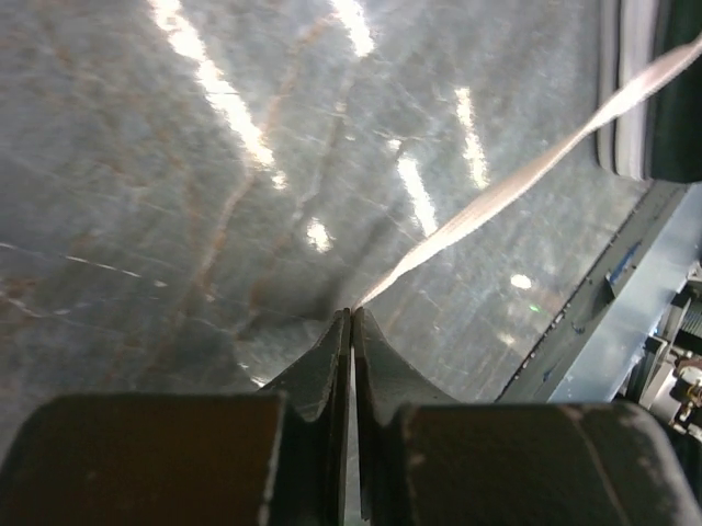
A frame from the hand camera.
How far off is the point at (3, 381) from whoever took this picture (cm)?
9.0
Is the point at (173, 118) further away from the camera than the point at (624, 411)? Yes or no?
Yes
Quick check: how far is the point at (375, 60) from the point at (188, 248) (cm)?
7.4
